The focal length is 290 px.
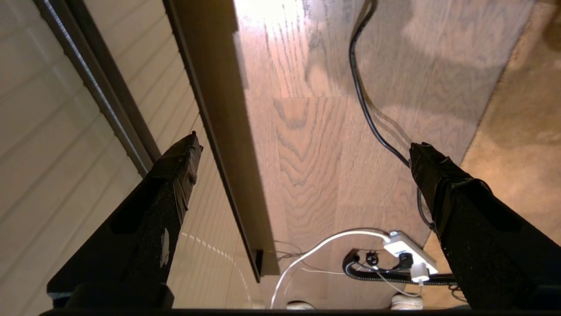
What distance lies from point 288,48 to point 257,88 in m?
0.084

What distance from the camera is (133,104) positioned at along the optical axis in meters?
0.215

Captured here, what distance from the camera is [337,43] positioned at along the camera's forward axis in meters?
0.423

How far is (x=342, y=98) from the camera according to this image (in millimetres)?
485

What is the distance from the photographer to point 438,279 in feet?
2.892

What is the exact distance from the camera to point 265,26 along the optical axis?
41.3cm

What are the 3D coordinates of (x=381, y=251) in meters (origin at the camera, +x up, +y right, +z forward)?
(-0.252, 0.271, 0.796)

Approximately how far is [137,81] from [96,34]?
0.075 metres

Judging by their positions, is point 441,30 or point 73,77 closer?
point 73,77

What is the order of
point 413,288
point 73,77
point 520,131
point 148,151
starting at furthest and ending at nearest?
point 413,288 → point 520,131 → point 148,151 → point 73,77

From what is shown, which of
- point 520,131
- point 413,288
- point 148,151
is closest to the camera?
point 148,151

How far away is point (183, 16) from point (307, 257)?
0.698 m

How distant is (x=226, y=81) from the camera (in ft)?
1.566

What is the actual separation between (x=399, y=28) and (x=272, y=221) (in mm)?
521

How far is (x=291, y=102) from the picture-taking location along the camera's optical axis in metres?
0.495

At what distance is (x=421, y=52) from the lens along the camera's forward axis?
1.393ft

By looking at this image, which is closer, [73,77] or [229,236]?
[73,77]

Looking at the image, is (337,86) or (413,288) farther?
(413,288)

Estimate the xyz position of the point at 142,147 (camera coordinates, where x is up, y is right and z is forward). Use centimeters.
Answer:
(1.1, -11.0, 22.5)

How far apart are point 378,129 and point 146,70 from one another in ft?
1.301

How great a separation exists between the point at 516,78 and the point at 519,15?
0.097 meters

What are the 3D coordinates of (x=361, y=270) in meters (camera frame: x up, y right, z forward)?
(-0.329, 0.235, 0.861)

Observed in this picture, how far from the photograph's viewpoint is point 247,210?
2.363 ft
